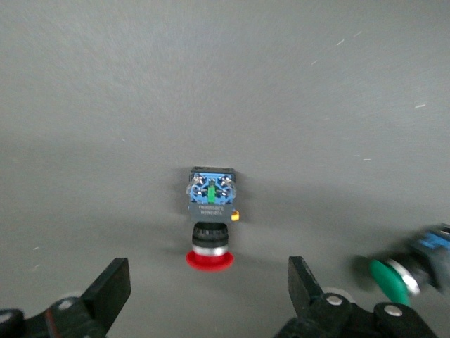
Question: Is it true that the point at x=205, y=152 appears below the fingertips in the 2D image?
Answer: no

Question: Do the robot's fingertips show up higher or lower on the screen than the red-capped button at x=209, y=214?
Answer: lower

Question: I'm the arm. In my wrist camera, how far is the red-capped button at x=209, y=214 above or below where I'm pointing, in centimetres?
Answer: up 2.7 cm

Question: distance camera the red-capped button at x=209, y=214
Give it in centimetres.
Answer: approx. 20.3 cm

